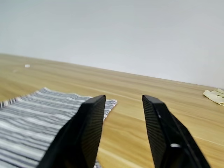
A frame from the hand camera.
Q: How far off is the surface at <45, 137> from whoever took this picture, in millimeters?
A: 225 millimeters
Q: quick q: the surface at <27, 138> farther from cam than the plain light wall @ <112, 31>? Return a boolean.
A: false
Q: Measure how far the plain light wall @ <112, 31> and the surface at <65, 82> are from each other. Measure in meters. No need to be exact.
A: 0.39 meters
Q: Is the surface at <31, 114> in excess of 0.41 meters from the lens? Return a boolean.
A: false
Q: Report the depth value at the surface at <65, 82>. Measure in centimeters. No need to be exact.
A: 49 centimeters
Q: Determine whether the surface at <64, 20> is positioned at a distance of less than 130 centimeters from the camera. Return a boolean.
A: true
